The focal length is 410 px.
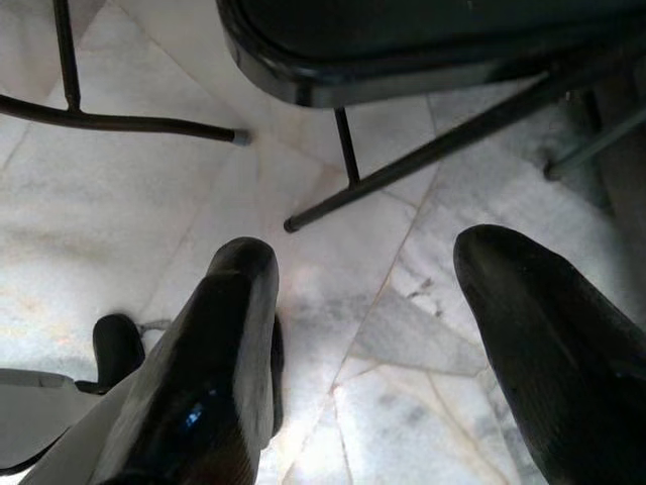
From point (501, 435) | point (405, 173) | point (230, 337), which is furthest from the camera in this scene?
point (501, 435)

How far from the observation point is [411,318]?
0.644 meters

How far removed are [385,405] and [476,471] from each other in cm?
17.3

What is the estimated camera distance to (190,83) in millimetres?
677

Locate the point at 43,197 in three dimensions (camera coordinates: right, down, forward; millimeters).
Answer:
(-453, -63, 661)

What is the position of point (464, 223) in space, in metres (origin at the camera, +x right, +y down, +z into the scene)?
(0.230, -0.021, 0.659)

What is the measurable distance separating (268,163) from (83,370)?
441 mm

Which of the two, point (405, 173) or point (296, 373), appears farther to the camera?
point (296, 373)

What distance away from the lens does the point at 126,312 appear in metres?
0.649

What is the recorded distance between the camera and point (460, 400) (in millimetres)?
633

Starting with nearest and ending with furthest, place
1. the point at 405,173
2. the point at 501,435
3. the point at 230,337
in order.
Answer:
the point at 230,337 → the point at 405,173 → the point at 501,435

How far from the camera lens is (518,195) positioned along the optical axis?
662mm

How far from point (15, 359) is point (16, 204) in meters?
0.247

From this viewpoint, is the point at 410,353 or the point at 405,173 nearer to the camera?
the point at 405,173

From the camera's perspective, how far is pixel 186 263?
2.147 feet

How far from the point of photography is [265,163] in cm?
66.4

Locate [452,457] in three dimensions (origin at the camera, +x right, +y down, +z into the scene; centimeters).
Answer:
(20.2, 34.1, 62.8)

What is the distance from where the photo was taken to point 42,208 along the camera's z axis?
0.660 metres

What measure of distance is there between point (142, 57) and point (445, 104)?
51.2 centimetres

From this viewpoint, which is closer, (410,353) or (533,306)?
(533,306)

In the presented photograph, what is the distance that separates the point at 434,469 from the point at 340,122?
537 mm

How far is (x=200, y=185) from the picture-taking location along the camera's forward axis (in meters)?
0.662

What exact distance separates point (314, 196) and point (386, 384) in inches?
12.51
